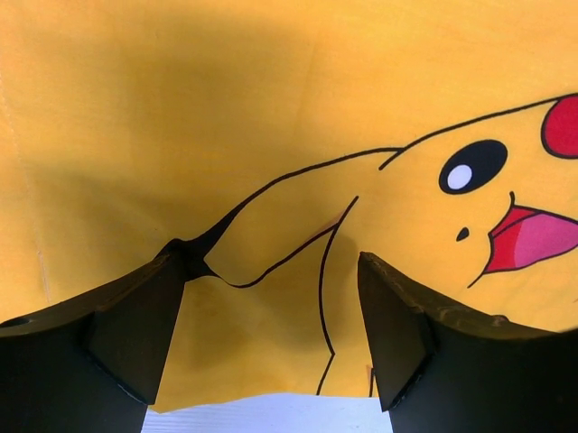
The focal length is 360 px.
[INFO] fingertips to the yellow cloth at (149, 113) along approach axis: 2.0 cm
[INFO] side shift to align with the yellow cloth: left 3.9 cm
